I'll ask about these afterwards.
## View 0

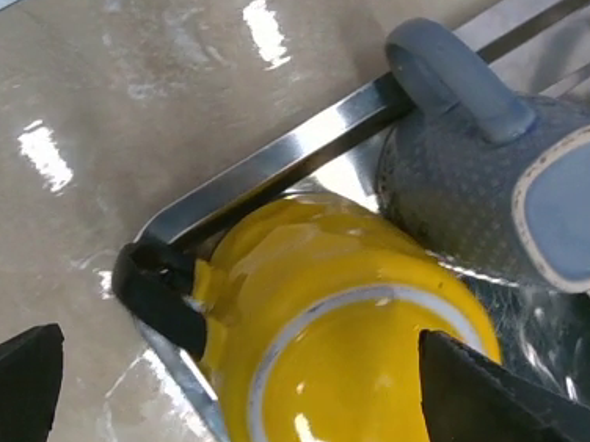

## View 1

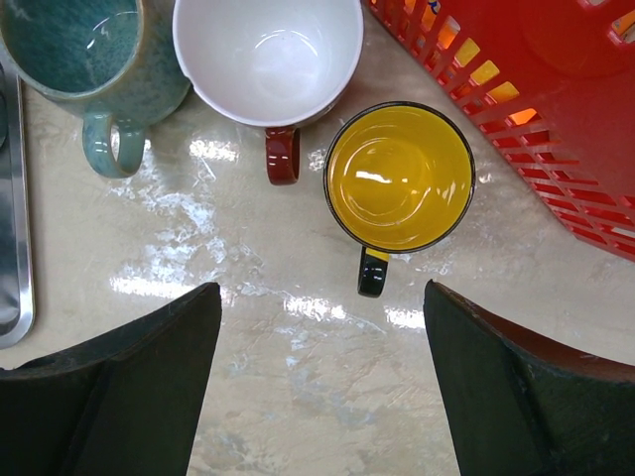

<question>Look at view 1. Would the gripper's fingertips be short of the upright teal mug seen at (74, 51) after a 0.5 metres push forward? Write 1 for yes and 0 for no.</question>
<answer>0</answer>
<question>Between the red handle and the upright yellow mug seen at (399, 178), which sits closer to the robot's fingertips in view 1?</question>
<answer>red handle</answer>
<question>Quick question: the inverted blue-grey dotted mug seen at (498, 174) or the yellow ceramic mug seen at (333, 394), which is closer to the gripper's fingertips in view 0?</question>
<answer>yellow ceramic mug</answer>
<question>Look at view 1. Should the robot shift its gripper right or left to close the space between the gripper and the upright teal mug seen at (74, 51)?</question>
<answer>left</answer>
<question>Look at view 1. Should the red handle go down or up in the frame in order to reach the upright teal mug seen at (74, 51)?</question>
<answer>up</answer>
